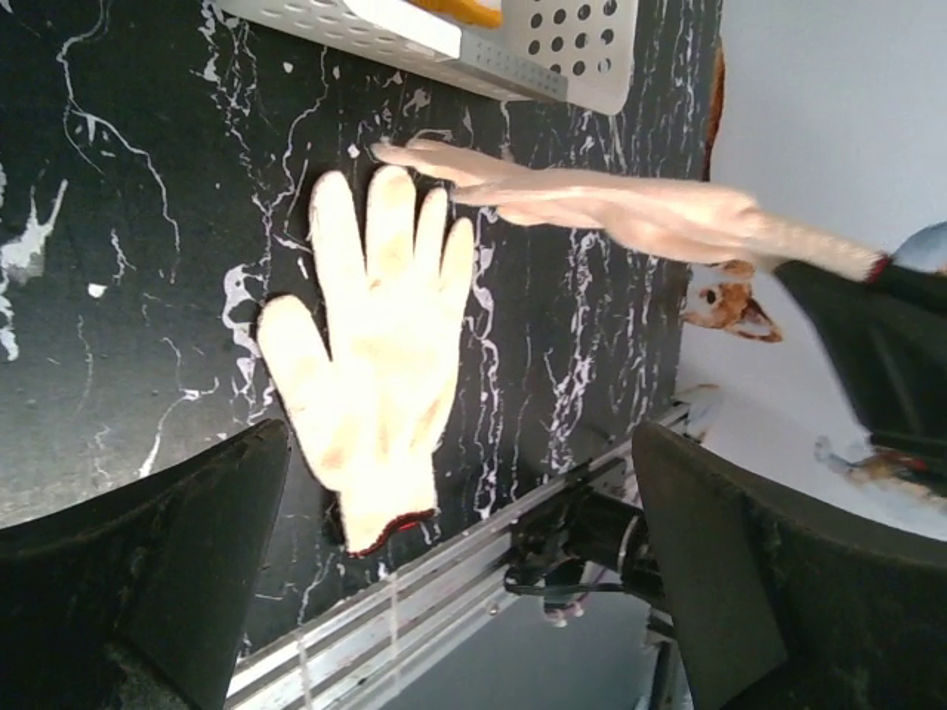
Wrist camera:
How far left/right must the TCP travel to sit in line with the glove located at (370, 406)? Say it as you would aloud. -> Five centimetres left
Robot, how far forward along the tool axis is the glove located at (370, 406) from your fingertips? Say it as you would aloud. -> Eleven centimetres
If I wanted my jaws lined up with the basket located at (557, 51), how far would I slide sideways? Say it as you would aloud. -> Five centimetres right
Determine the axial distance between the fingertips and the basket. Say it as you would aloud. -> Twenty-eight centimetres
